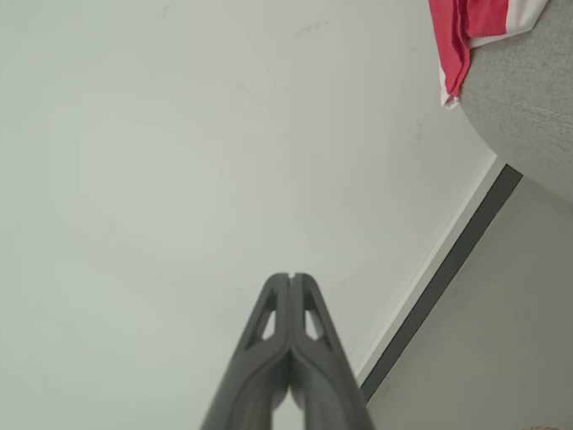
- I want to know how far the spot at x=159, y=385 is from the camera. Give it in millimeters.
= 816
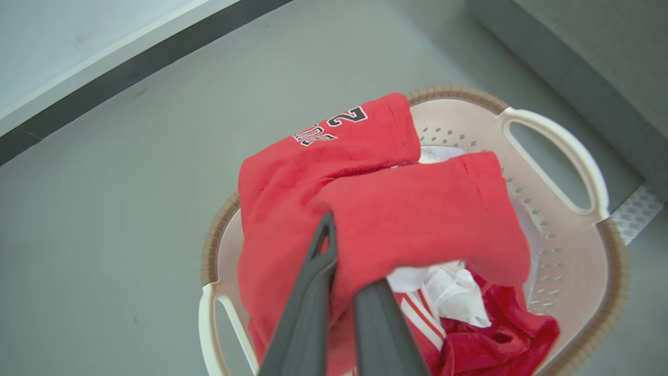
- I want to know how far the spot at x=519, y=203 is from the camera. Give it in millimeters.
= 236
